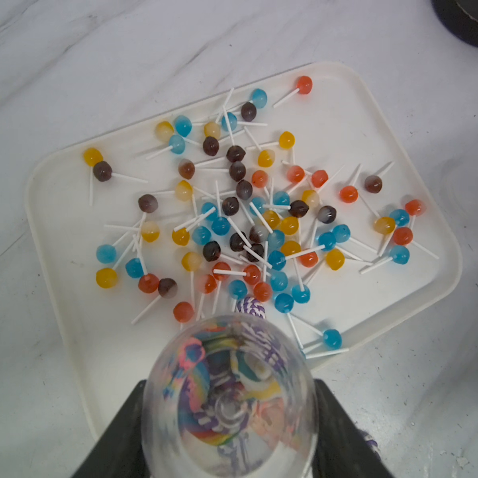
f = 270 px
Q: In the direction the fingers point, how far is the white tray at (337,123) ahead of the jaws?
A: approx. 20.2 cm
Q: How far do I shift left or right to line up with the white tray?
A: right by 10.1 cm
